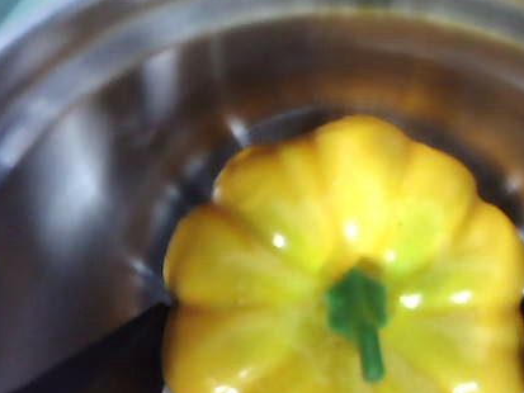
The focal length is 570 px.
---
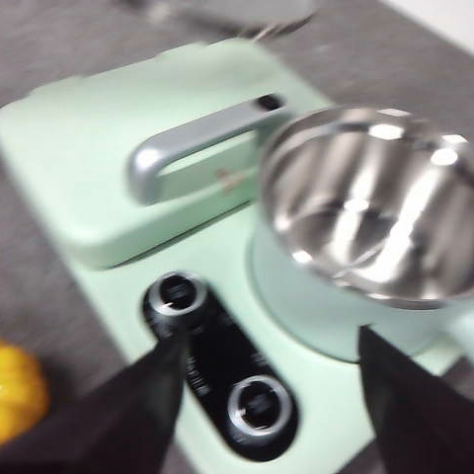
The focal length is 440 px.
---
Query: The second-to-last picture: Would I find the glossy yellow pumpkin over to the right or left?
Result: Right
